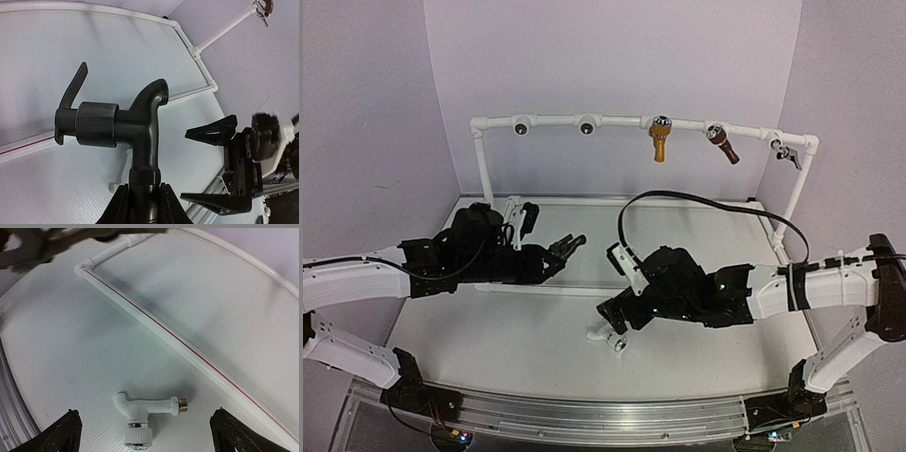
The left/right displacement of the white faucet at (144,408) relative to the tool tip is 0.4 centimetres to the left.
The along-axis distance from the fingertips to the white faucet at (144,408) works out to 8.4 centimetres.
